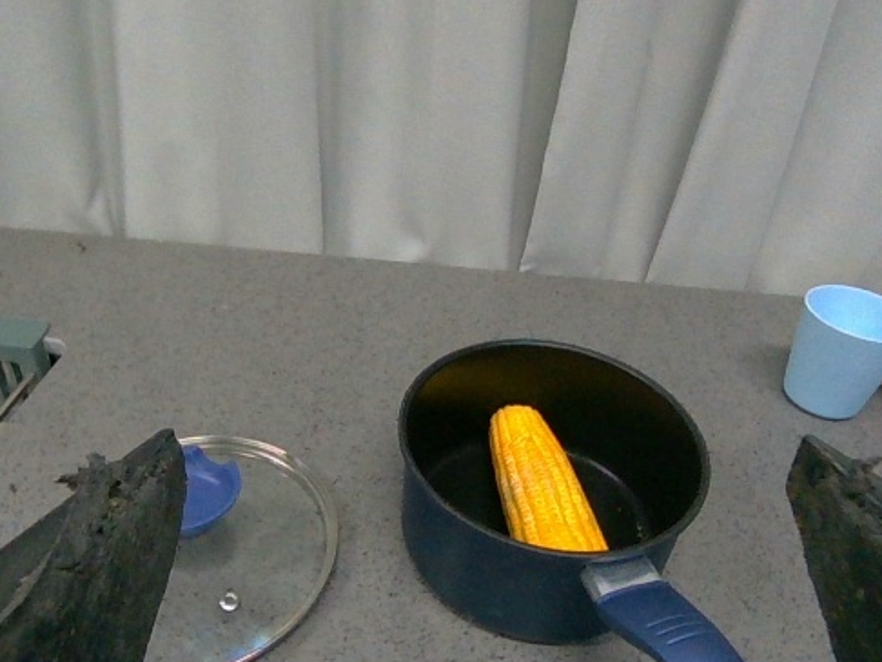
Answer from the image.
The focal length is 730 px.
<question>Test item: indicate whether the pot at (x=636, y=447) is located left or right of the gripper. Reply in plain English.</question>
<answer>For the pot at (x=636, y=447), it's right.</answer>
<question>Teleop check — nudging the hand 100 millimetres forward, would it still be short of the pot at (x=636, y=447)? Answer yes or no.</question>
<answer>Yes</answer>
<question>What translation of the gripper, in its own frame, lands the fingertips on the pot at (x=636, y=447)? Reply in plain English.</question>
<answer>Move 129 millimetres to the right, 228 millimetres down and 276 millimetres forward.</answer>
